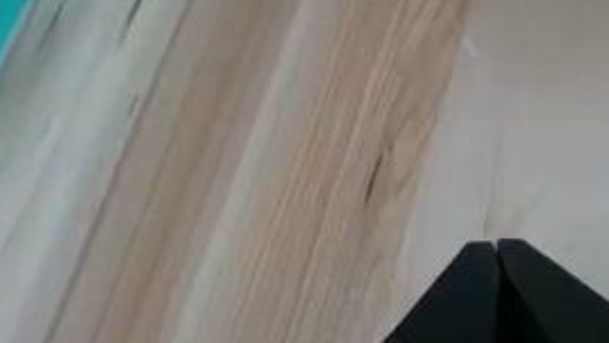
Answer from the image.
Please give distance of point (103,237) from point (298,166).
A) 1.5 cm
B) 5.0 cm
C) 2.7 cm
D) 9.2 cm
B
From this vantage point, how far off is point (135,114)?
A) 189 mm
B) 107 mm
A
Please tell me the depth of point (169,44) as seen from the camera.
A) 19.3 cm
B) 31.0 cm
A
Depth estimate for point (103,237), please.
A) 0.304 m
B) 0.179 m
B
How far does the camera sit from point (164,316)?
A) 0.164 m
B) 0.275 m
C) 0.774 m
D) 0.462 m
A
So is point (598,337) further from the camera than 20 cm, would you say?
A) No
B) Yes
A
